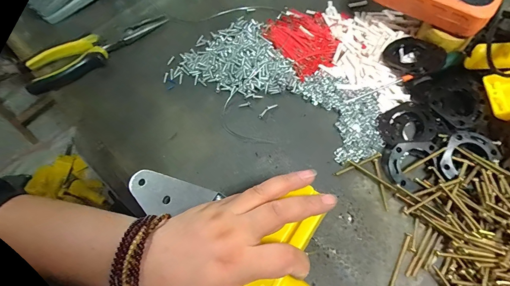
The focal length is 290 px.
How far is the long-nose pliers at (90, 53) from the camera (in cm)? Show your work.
Opposite edges: (25, 86), (167, 21)
Actual span across the line of sight ≈ 20.4 cm
Apparent span = √((167 - 25)² + (86 - 21)²) = 156 px
Distance = focal length · actual span / apparent span = 290 · 20.4 / 156 = 37.9 cm
